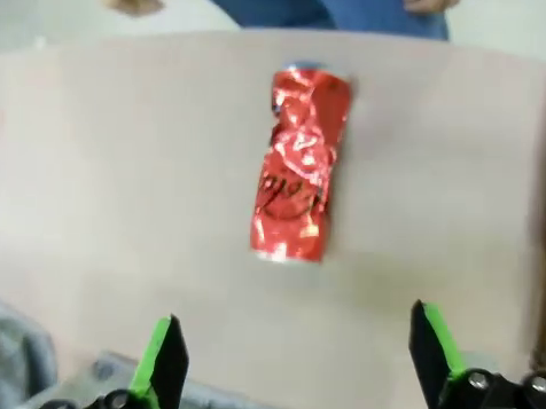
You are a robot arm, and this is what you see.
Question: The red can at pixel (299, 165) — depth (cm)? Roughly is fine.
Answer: Roughly 22 cm.

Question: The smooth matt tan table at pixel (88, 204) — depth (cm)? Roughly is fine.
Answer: Roughly 33 cm.

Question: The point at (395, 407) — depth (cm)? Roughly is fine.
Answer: Roughly 23 cm.

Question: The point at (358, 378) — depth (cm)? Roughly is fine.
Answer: Roughly 24 cm.

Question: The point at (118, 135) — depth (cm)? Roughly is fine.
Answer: Roughly 32 cm.

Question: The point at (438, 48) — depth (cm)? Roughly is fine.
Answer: Roughly 23 cm.

